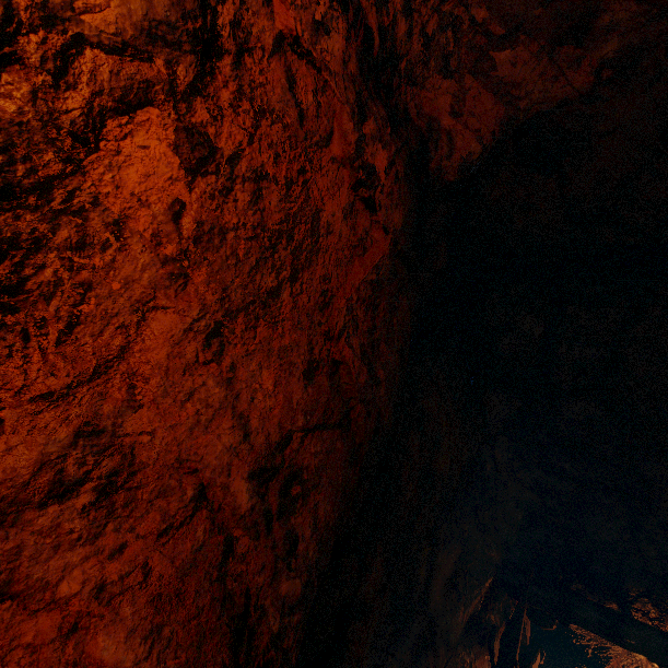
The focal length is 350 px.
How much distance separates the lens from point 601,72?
7.76ft

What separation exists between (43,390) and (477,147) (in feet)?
9.56

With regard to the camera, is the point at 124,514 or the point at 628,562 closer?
the point at 124,514

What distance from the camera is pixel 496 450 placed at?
4861mm

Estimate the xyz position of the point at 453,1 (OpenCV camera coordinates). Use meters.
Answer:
(0.79, -2.21, 2.35)

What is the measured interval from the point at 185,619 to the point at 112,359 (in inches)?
34.6

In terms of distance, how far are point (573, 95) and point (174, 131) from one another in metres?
2.76

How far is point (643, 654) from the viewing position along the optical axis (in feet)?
13.5

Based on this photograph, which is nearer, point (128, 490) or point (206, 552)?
point (128, 490)

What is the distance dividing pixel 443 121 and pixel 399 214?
0.88 m

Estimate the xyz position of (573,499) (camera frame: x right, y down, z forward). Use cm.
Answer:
(331, 229, 483)

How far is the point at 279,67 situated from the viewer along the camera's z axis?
168 centimetres

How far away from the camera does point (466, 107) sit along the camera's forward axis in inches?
102

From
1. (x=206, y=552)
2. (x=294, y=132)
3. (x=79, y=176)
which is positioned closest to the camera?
(x=79, y=176)

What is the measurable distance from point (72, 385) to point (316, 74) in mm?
1854

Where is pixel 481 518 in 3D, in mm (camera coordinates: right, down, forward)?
(2004, 2518, 4746)

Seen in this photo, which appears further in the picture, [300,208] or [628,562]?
[628,562]

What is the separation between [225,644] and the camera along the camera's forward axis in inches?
45.7

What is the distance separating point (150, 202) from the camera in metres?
1.27

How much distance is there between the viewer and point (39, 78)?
1.07 m

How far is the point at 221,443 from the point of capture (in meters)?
1.38

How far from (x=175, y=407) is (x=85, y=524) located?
424 millimetres

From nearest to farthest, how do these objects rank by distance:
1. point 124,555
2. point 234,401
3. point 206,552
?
point 124,555 → point 206,552 → point 234,401
